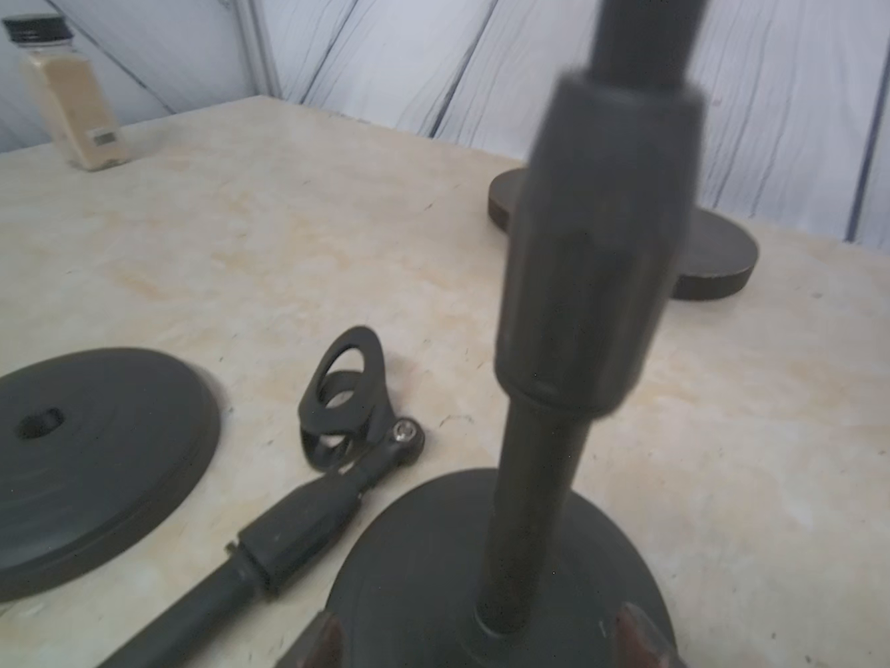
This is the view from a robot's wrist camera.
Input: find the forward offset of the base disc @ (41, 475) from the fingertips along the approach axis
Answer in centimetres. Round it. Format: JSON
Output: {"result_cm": 6}
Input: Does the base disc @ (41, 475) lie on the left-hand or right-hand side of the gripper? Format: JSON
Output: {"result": "left"}
